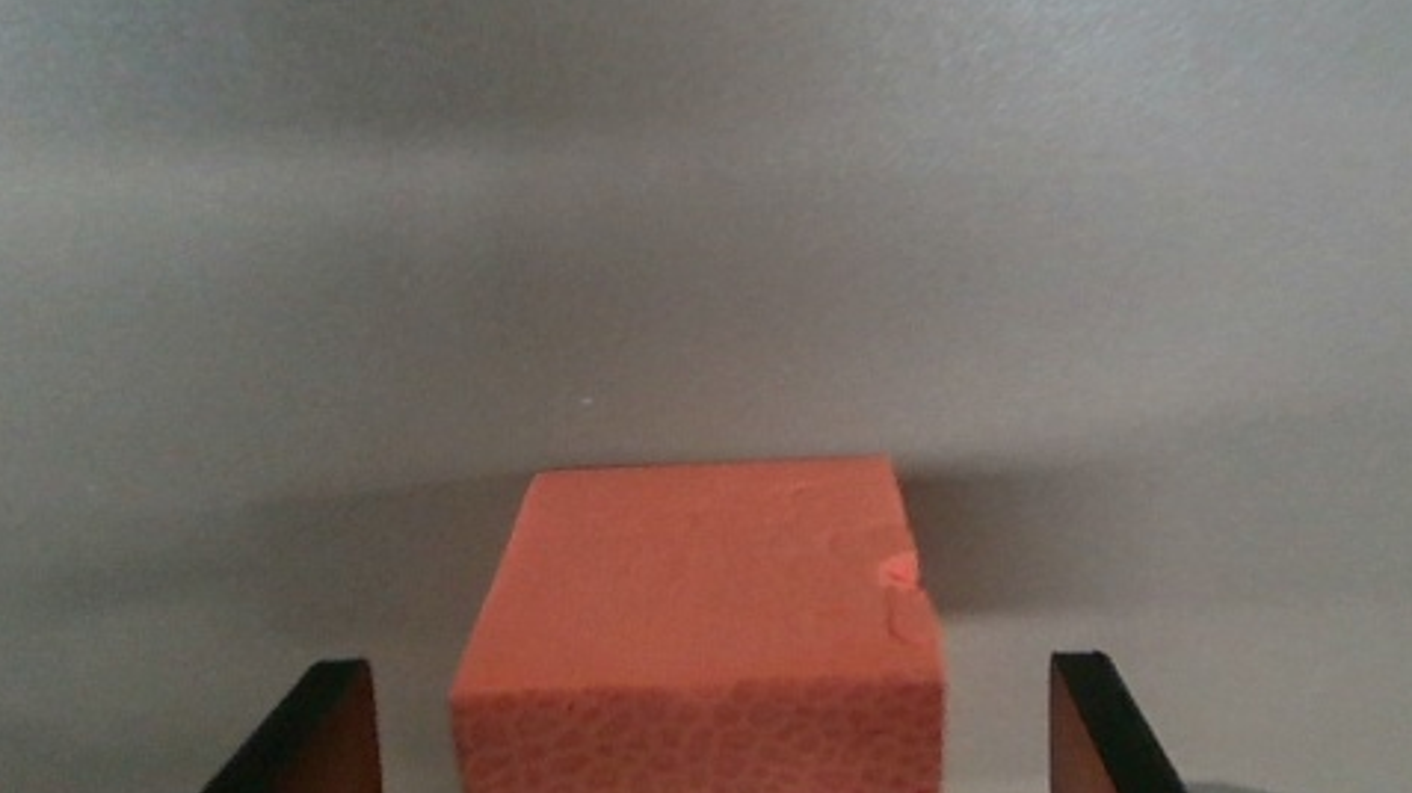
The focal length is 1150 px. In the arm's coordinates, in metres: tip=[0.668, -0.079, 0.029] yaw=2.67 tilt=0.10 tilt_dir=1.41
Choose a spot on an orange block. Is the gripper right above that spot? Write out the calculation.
Orange block: at (700, 687)
Spot straight below the gripper: (716, 681)
Error right in the image ~ -0.001 m
Error up in the image ~ 0.017 m
Image right, in the arm's axes = (cos(yaw), sin(yaw)) = (cos(2.67), sin(2.67)) = (-0.891, 0.454)
Image up, in the arm's axes = (-sin(yaw), cos(yaw)) = (-0.454, -0.891)
Move = error right * image right + error up * image up = -0.001 * (-0.891, 0.454) + 0.017 * (-0.454, -0.891) = (-0.007, -0.016) m
Target = tip + move = (0.668, -0.079) + (-0.007, -0.016) = (0.661, -0.095) m
Length of the move = sqrt((-0.007)**2 + (-0.016)**2) = 0.017 m
Lined up (within 0.02 m)? 0.017 < 0.02, so yes
